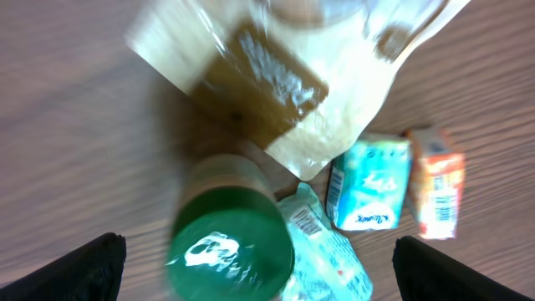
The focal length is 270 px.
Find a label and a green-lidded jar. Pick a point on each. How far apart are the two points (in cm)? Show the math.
Label: at (259, 92), depth ≈ 17.4 cm
Green-lidded jar: at (231, 247), depth ≈ 13.2 cm
Gap in the image plane ≈ 8.5 cm
Depth gap = 17.4 − 13.2 = 4.2 cm
Total distance = √(gap in the image plane² + depth gap²) = √(8.5² + 4.2²) = 9.5 cm
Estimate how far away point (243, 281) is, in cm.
14.0
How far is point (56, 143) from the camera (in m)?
0.184
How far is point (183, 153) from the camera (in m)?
0.202
